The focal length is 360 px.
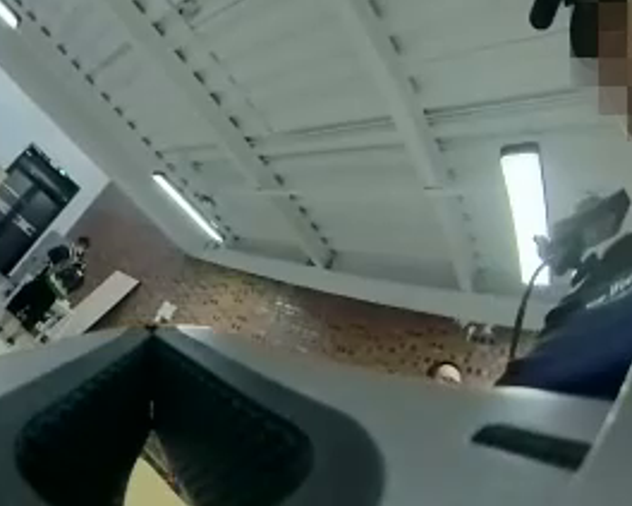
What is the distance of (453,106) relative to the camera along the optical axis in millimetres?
2133

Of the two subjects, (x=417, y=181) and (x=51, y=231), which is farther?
(x=51, y=231)

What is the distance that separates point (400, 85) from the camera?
1979mm

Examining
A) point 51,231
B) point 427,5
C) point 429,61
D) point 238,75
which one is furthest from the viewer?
point 51,231

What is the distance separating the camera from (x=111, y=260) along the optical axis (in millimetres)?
6352

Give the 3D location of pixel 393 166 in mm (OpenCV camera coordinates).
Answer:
(579, -596, 2771)

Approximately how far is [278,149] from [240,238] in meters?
2.27

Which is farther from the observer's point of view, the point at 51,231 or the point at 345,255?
the point at 51,231

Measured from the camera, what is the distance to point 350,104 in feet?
7.82

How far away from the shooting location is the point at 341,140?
270.8 centimetres

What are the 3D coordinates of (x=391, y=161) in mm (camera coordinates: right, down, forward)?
(559, -624, 2739)

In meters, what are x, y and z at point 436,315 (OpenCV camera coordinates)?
(1.043, 0.544, 3.456)

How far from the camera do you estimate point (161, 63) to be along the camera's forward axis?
2.33m

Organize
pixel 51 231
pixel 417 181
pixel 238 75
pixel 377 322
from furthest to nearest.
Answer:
pixel 51 231
pixel 377 322
pixel 417 181
pixel 238 75

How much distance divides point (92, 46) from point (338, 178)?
264.9 centimetres

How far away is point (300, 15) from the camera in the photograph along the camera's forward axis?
1874mm

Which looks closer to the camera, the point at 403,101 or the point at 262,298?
the point at 403,101

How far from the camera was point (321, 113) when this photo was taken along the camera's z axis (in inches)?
100.19

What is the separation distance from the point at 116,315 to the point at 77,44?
424.4cm

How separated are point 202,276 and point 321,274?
1830 mm

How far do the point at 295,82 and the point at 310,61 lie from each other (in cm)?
23.7

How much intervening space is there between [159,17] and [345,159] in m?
1.80

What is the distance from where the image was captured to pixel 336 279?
13.610ft
